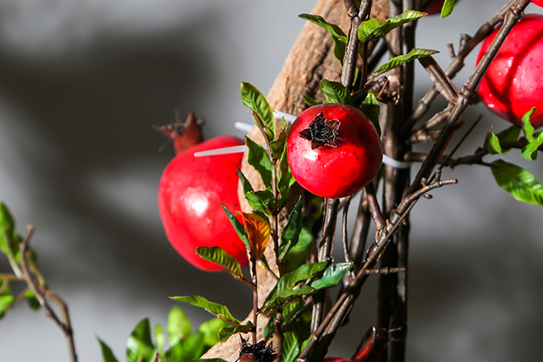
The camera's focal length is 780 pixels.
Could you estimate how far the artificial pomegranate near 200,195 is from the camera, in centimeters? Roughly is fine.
Depth: 48 centimeters.
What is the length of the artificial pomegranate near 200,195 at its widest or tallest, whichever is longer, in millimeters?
Roughly 97 millimeters.
